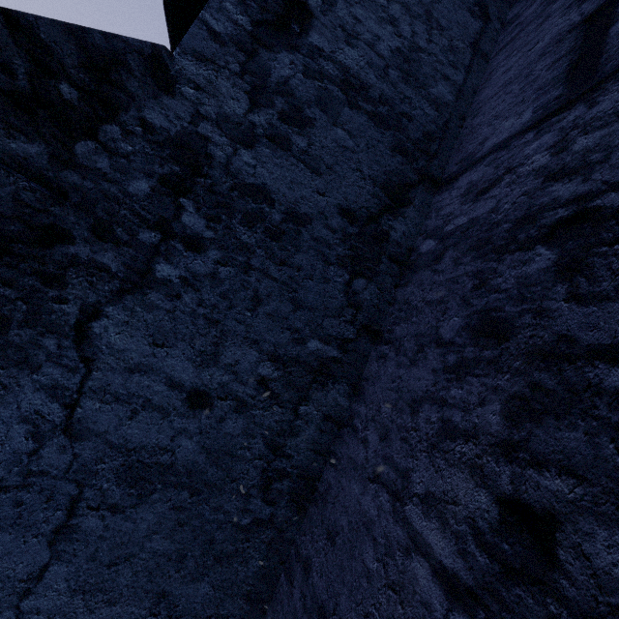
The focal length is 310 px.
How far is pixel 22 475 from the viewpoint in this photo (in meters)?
1.87

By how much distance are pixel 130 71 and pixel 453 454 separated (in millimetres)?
3002

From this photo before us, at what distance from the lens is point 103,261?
207 centimetres

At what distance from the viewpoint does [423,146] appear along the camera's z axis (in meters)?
2.90

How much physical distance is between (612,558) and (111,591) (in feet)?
8.56

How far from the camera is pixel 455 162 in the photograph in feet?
9.35

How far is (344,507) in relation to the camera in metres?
1.97

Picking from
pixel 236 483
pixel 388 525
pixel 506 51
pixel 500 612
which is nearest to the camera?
pixel 500 612

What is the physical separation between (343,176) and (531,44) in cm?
191

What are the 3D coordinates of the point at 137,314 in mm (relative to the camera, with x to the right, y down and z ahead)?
(-1170, 36, 2109)

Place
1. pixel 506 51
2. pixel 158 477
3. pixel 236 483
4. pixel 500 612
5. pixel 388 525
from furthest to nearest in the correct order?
1. pixel 506 51
2. pixel 236 483
3. pixel 158 477
4. pixel 388 525
5. pixel 500 612

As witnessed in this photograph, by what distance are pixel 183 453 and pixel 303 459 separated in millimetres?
868

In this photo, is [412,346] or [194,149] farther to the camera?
[194,149]

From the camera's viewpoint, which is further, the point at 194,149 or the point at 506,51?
the point at 506,51

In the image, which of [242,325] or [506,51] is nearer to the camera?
[242,325]

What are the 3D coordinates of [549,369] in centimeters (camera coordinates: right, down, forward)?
(96, 24, 123)

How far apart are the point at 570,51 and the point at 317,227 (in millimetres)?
2036

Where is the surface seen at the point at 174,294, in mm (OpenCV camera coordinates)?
(-953, -106, 2186)

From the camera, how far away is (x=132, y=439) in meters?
2.06

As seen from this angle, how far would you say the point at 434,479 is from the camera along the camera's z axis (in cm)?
147

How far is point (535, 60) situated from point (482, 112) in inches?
18.6

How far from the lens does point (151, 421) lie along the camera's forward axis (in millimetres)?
2096

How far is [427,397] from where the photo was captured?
5.80ft
